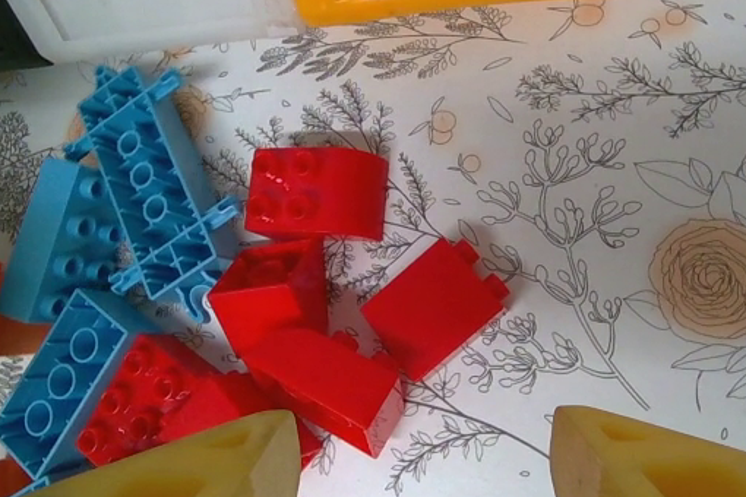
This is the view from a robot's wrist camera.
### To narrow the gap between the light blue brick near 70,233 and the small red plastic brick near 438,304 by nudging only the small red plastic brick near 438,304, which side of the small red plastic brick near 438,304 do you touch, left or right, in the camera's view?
Right.

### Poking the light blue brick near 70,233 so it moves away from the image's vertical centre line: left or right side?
Right.

